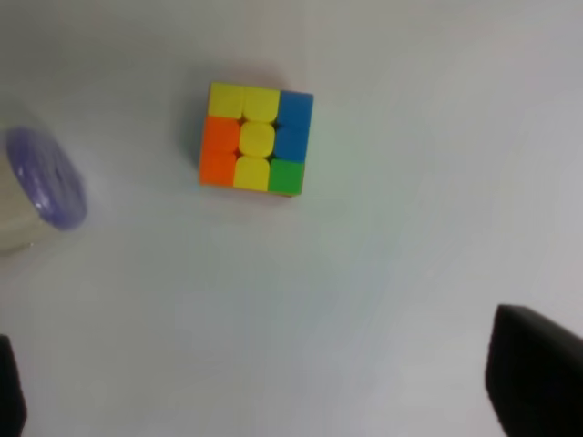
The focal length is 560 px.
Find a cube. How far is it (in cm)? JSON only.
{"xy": [256, 137], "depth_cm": 30.0}
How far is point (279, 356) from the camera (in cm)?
36.8
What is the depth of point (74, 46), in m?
0.34
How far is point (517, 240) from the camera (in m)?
0.37
